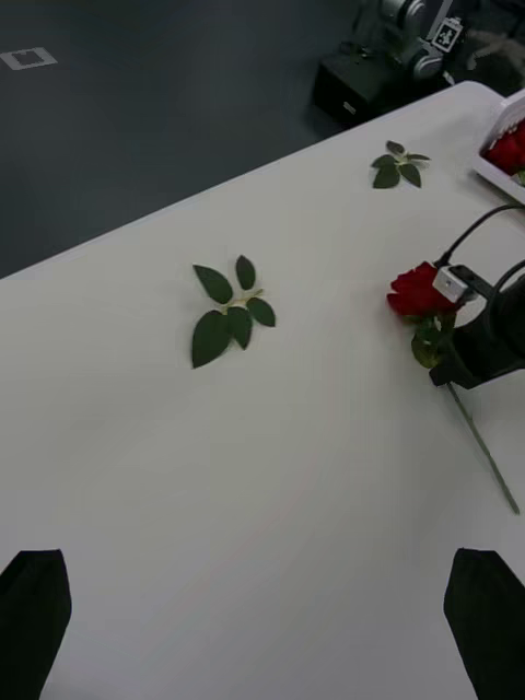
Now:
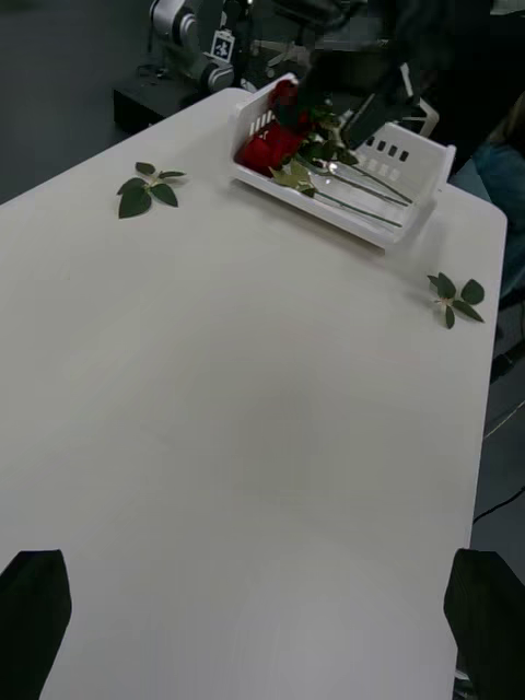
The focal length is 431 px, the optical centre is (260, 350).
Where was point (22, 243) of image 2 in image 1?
[299, 192]
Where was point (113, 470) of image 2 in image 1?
[366, 388]
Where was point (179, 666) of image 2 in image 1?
[410, 543]
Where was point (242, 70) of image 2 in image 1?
[451, 60]
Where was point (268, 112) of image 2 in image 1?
[521, 112]
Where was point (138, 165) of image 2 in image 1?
[389, 144]
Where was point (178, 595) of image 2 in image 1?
[412, 495]
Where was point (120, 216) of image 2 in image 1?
[374, 186]
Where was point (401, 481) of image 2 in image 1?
out of view
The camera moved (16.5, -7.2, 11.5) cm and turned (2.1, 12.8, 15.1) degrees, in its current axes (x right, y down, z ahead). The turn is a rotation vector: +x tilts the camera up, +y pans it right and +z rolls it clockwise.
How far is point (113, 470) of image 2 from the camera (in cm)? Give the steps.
Match in image 1: (366, 388)
Lens distortion: small
Without the rotation = (366, 388) rotated by (-2.1, -12.8, -15.1) degrees = (277, 387)
Parallax in x = 277 - 113 = 164 px
Pixels from centre = 277 - 260 = 17 px
Depth = (focal length * move right - pixels from centre * move ahead) / parallax = (431 * 16.5 - 17 * 11.5) / 164 = (7111.5 - 195.5) / 164 = 6916 / 164 = 42.2 cm
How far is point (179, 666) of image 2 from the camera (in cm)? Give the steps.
Match in image 1: (410, 543)
Lens distortion: too large to triangulate
Estimated depth ~ 33.3 cm
